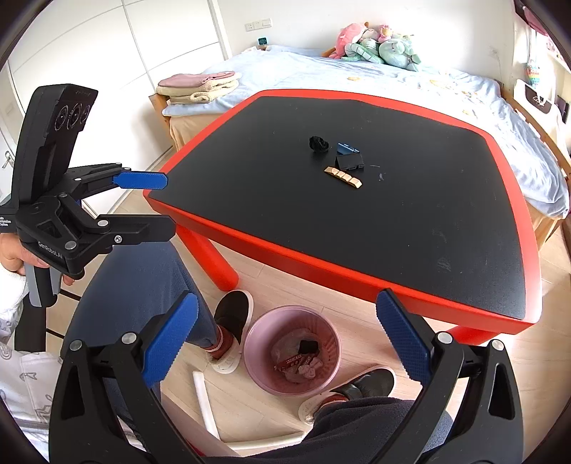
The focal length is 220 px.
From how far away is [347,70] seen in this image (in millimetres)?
894

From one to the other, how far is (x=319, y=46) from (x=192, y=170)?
1.625 metres

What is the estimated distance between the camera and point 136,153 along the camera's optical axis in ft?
4.051

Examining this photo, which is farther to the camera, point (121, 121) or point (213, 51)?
point (213, 51)

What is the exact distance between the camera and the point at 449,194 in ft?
0.838

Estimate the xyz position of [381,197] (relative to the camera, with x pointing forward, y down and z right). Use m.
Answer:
(0.271, -0.045, 0.128)

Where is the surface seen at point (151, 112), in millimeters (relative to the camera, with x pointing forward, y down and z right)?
(1208, -860, -968)

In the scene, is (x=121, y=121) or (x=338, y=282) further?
(x=121, y=121)

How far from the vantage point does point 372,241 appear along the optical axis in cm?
23.5

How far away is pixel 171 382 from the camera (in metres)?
0.549

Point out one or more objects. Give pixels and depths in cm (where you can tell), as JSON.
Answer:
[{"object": "pink waste bin", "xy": [328, 364]}, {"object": "white rod", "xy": [205, 403], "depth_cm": 49.1}, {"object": "black-and-white folded packet", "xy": [350, 161], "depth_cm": 30.8}, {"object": "black crumpled wad", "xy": [318, 144], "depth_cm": 33.6}, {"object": "red-rimmed table", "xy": [321, 271], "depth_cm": 23.3}]

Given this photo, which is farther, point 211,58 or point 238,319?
point 211,58

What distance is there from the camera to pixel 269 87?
82.3 cm

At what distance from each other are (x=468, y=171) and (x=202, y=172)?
48.4 centimetres

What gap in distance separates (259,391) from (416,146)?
0.732 m

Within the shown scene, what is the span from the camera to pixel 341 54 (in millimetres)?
1077

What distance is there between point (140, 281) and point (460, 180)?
511mm

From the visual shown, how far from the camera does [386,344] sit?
54.6 centimetres
